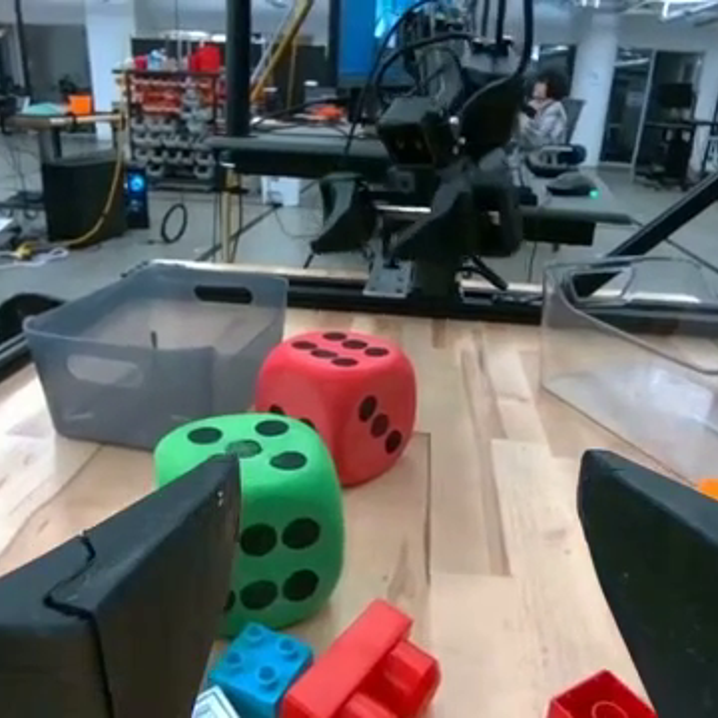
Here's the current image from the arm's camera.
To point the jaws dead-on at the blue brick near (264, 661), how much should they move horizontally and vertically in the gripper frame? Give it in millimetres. 48 left, then 148 down
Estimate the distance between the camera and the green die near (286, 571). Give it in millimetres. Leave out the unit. 290
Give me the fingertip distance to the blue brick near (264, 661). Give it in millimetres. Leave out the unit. 191
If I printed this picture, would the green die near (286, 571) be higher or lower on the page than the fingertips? lower
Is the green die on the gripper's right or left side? left
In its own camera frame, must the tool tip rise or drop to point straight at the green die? down
